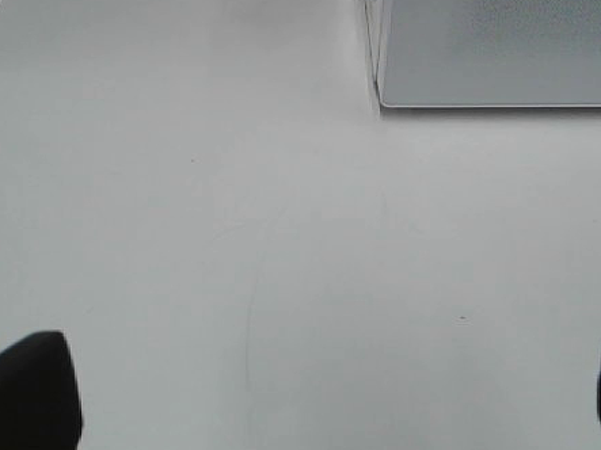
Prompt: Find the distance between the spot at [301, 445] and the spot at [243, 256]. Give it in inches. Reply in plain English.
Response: Straight-line distance, the spot at [301, 445] to the spot at [243, 256]: 5.3 inches.

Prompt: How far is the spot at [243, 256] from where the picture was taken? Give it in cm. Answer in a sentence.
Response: The spot at [243, 256] sits 43.8 centimeters from the camera.

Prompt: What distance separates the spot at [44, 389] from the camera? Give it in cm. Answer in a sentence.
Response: In this image, the depth of the spot at [44, 389] is roughly 11.0 centimeters.

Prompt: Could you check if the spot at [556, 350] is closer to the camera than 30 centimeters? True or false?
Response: false

